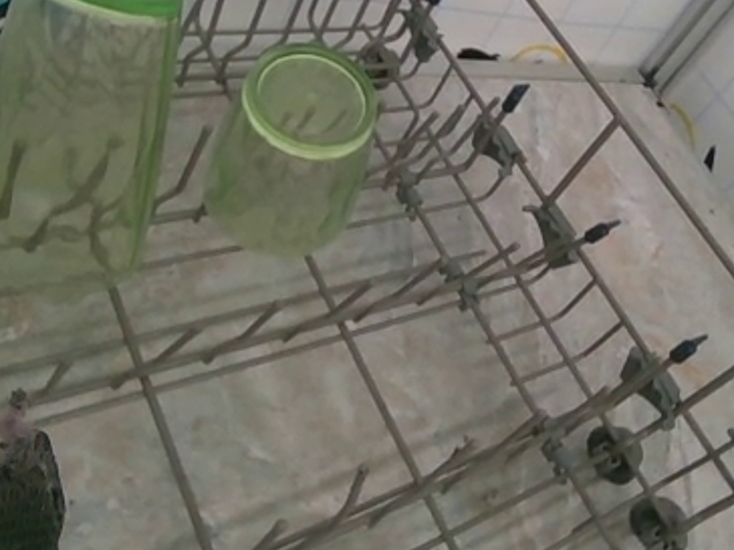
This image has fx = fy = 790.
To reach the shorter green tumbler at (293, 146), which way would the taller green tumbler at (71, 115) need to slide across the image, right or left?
Right
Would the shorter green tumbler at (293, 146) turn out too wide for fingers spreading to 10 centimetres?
Nope
